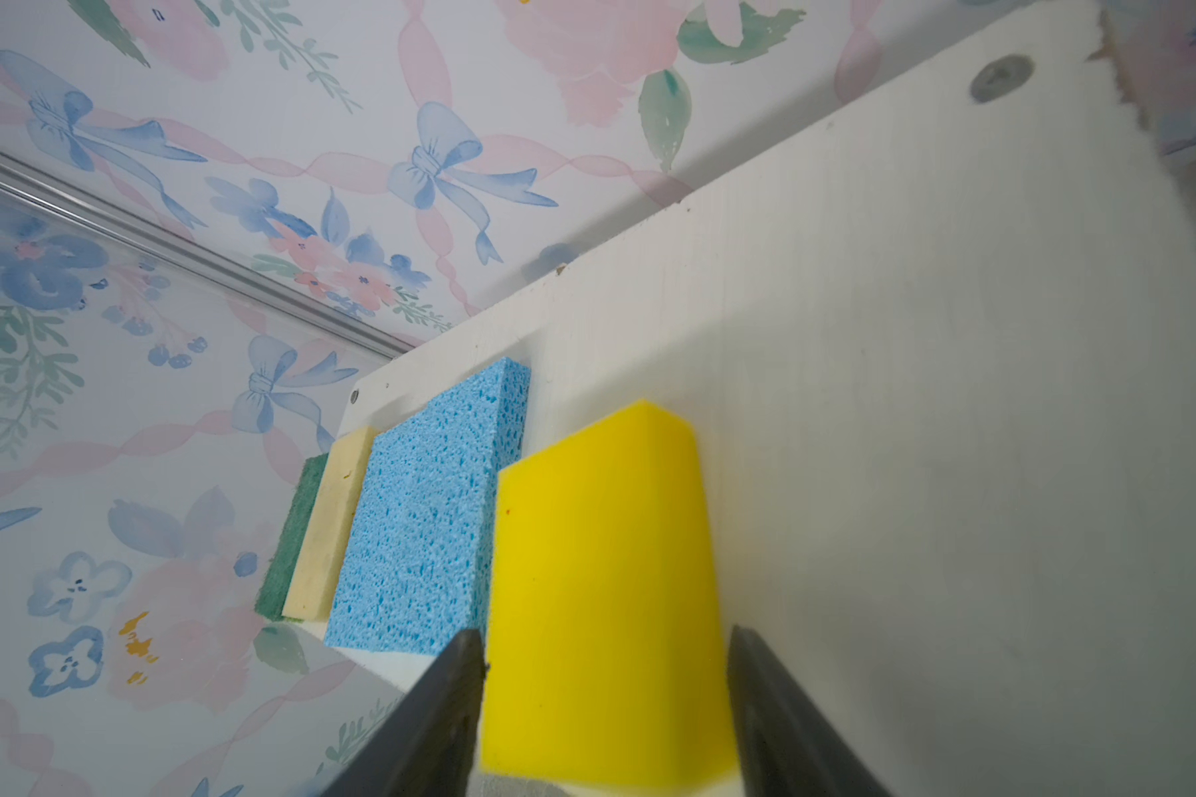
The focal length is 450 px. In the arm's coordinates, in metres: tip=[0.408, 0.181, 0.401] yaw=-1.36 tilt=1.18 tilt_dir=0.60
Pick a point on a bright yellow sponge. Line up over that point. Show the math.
Bright yellow sponge: pixel (604, 693)
Going straight down, the gripper lands at: (631, 656)
Error right in the picture ≈ -0.008 m
Error up in the picture ≈ -0.007 m
Picture right, in the arm's axes = (cos(yaw), sin(yaw)) = (cos(-1.36), sin(-1.36)) = (0.209, -0.978)
Picture up, in the arm's axes = (-sin(yaw), cos(yaw)) = (0.978, 0.209)
Move = error right × picture right + error up × picture up = -0.008 × (0.209, -0.978) + (-0.007) × (0.978, 0.209) = (-0.009, 0.006) m
Goal = tip + move = (0.408, 0.181) + (-0.009, 0.006) = (0.399, 0.187) m
Length of the move = √((-0.009)² + 0.006²) = 0.011 m
Lined up before moving (within 0.02 m)? 0.011 < 0.02, so yes
